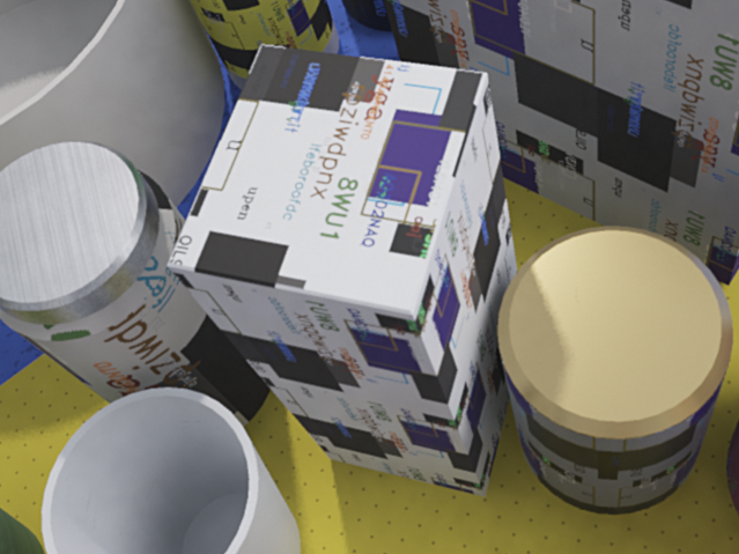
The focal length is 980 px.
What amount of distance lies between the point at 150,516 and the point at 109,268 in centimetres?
12.7

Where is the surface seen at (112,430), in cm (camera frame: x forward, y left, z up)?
(35.6, 9.2, -5.5)

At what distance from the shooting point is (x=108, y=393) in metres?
0.38

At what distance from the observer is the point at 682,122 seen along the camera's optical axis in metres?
0.34

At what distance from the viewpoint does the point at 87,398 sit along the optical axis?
18.17 inches

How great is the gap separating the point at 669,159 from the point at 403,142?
5.82 inches

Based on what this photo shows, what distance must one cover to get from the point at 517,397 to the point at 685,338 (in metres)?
0.06

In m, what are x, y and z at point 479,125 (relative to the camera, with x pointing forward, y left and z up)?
(0.273, -0.031, 0.042)

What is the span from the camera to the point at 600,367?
0.30m

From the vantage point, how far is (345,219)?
258 mm

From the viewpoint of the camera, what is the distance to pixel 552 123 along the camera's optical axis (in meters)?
0.40

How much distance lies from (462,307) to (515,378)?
1.33 inches

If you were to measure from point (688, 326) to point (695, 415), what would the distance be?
2.8cm

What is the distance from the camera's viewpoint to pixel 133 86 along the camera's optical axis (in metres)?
0.44

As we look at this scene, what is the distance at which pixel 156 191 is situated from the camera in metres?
0.34

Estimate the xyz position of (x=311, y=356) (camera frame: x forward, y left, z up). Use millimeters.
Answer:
(298, 17, -24)

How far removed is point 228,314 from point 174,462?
0.13 meters

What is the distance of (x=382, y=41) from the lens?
0.53 meters
